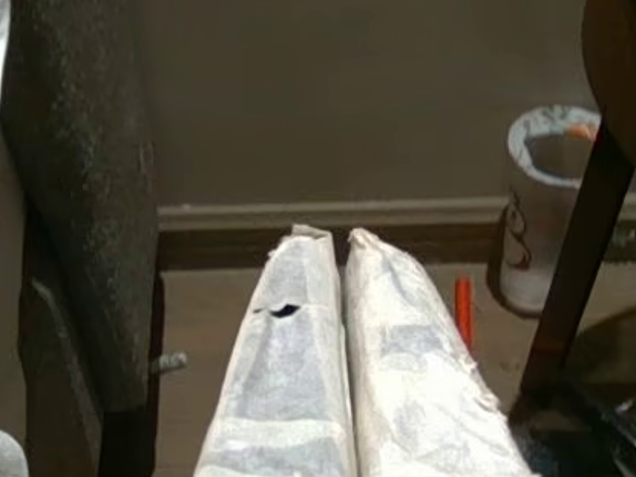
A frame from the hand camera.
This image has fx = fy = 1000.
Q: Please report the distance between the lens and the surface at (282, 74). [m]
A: The surface at (282, 74) is at a depth of 0.859 m.
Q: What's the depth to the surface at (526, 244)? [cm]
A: The surface at (526, 244) appears at a camera distance of 93.1 cm.
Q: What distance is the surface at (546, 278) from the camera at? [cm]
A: Seen from the camera, the surface at (546, 278) lies at a depth of 95.7 cm.
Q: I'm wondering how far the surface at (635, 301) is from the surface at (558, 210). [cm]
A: The vector from the surface at (558, 210) to the surface at (635, 301) has a length of 19.2 cm.
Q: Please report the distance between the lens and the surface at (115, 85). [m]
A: The surface at (115, 85) lies at roughly 0.686 m from the camera.
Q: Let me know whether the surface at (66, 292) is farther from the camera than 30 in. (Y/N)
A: N
